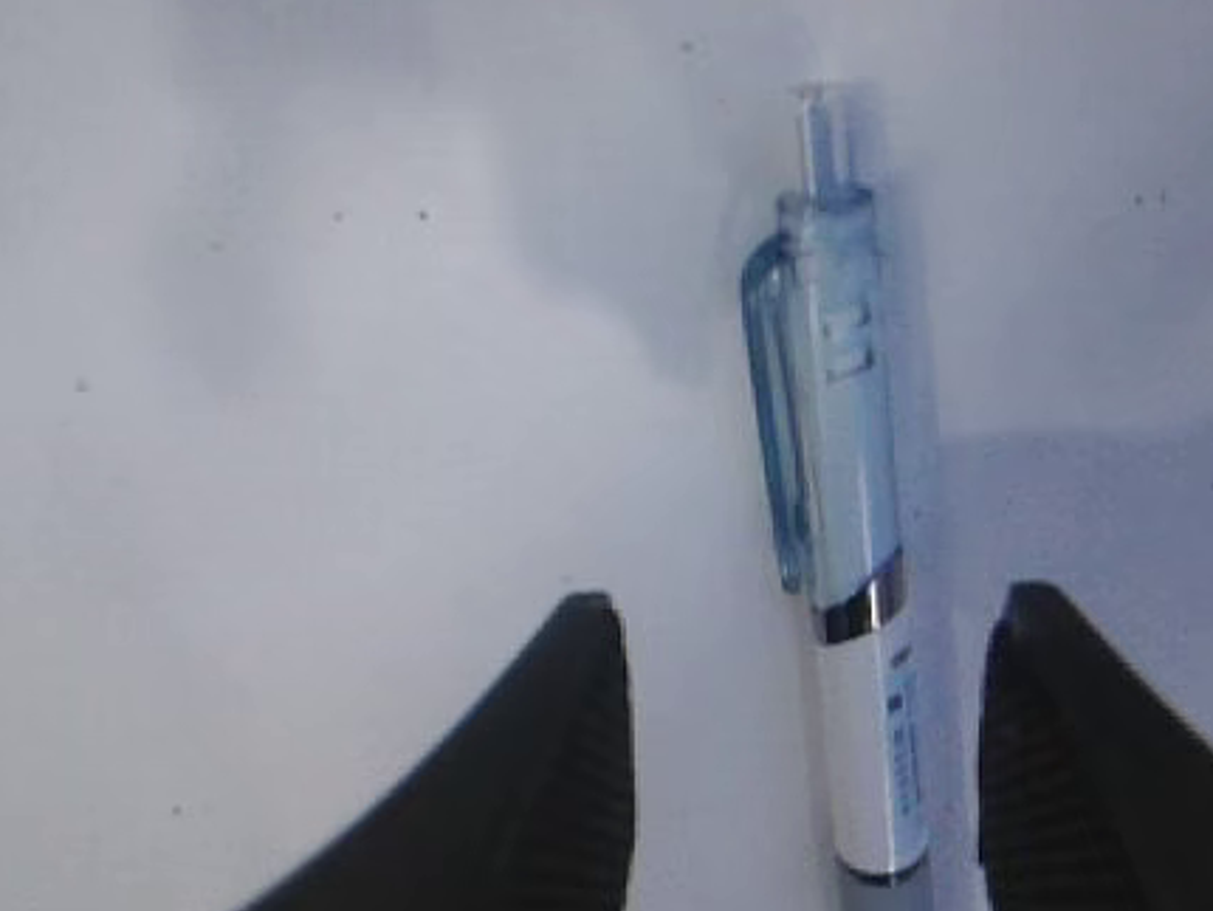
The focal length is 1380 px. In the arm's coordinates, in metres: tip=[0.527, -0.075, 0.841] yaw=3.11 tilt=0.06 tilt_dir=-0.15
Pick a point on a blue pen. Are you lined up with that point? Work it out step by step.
Blue pen: at (842, 579)
Where the gripper would land: (808, 439)
Gap right in the image ≈ 0.004 m
Gap up in the image ≈ -0.017 m
Image right, in the arm's axes = (cos(yaw), sin(yaw)) = (cos(3.11), sin(3.11)) = (-1.000, 0.032)
Image up, in the arm's axes = (-sin(yaw), cos(yaw)) = (-0.032, -1.000)
Move = gap right × image right + gap up × image up = 0.004 × (-1.000, 0.032) + (-0.017) × (-0.032, -1.000) = (-0.003, 0.017) m
New position = tip + move = (0.527, -0.075) + (-0.003, 0.017) = (0.524, -0.058) m
Length of the move = √((-0.003)² + 0.017²) = 0.017 m
Lined up (within 0.02 m)? 0.017 < 0.02, so yes
